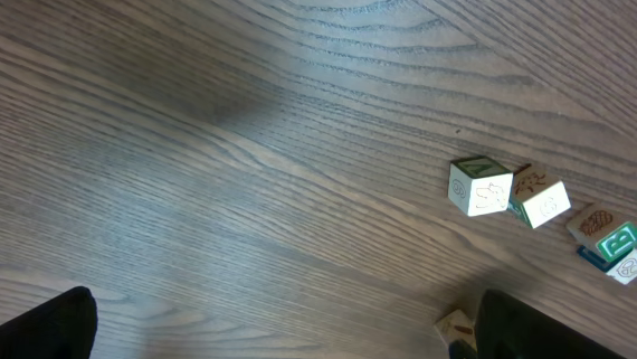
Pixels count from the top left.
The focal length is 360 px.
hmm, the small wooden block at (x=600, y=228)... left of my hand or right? right
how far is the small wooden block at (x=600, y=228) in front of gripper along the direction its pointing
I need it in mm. 172 mm
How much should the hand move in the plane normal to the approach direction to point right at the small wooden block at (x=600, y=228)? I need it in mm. 257 mm right and 90 mm down
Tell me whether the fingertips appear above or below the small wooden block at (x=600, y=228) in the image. below
